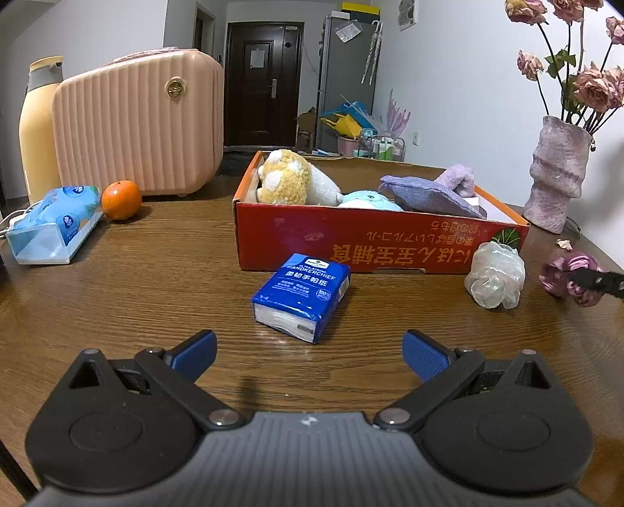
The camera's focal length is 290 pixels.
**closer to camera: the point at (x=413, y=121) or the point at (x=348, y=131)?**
The point at (x=413, y=121) is nearer the lens.

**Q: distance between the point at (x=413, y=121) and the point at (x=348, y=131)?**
The distance is about 793 mm.

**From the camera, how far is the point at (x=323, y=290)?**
About 218 mm.

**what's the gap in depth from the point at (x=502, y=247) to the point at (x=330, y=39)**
Something like 1991 mm.

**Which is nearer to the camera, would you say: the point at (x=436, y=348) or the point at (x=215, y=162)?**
The point at (x=436, y=348) is in front.

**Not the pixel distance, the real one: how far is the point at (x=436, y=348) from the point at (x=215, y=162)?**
It comes to 449 mm.

